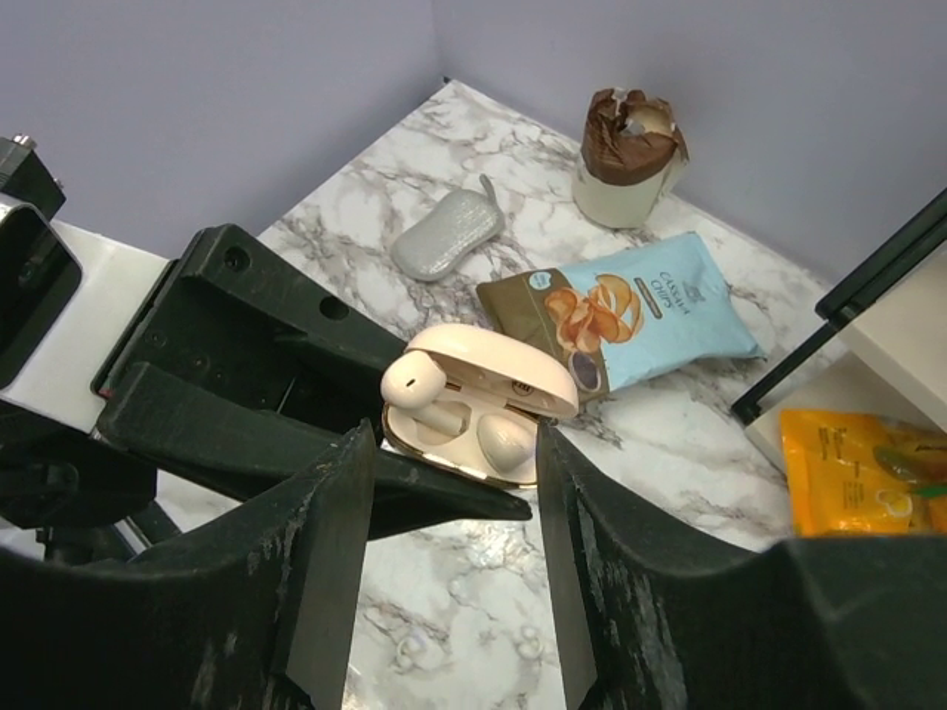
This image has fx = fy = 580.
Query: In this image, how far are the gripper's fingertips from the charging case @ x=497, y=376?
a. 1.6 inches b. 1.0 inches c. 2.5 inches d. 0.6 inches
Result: b
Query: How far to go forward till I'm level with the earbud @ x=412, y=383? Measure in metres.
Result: 0.017 metres
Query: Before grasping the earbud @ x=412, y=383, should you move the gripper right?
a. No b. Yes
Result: a
